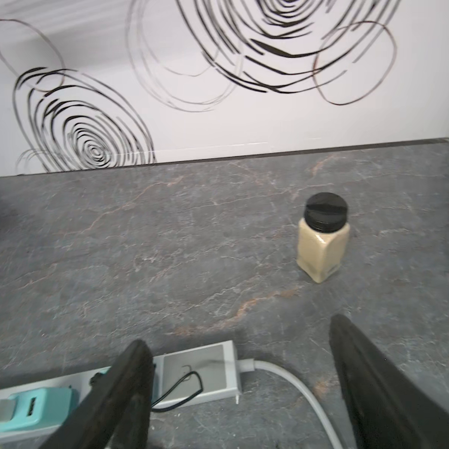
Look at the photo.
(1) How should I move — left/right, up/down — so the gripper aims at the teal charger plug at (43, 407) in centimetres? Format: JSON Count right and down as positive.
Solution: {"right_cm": -19.0, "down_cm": 16.5}
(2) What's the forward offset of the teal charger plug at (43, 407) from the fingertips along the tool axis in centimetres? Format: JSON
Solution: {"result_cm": 7.7}
